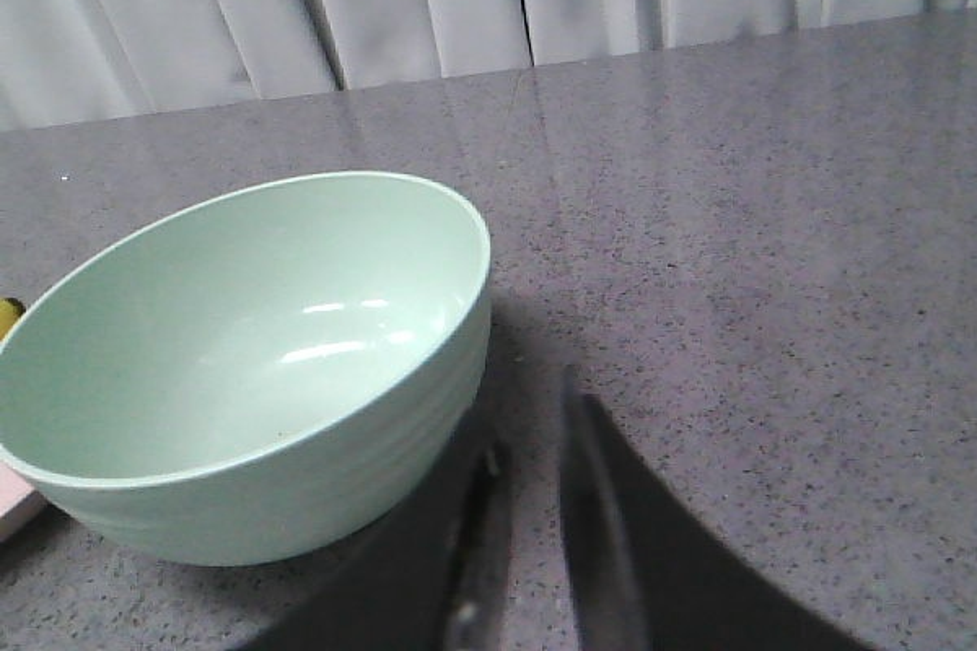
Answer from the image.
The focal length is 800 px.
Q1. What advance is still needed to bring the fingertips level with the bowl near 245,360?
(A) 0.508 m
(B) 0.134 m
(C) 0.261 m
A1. (C) 0.261 m

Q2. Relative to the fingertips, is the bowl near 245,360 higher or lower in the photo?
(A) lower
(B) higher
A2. (B) higher

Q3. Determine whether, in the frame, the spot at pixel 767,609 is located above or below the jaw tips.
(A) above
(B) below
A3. (B) below

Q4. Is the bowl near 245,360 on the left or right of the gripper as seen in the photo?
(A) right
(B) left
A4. (B) left

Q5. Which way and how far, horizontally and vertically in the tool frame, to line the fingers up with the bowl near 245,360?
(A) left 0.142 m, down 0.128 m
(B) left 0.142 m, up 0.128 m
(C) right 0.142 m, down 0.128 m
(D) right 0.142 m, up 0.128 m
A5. (A) left 0.142 m, down 0.128 m

